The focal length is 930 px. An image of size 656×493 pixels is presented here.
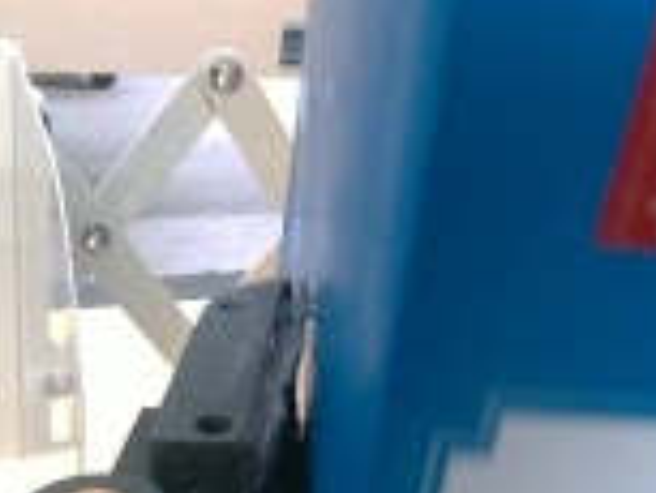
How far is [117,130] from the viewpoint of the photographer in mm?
2011

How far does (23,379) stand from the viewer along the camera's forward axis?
273 mm

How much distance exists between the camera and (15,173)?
0.794 ft

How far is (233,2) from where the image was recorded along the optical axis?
1.469 meters

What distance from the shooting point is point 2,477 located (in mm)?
310

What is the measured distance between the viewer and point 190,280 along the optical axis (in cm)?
158.8

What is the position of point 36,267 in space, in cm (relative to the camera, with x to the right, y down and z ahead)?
(-7.9, 0.6, 25.6)

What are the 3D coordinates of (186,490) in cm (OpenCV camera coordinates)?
(-1.2, 2.0, 7.5)

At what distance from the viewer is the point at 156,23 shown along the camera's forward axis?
144.6 centimetres

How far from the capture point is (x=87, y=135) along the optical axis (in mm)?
1977

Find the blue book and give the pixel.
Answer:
(645,353)
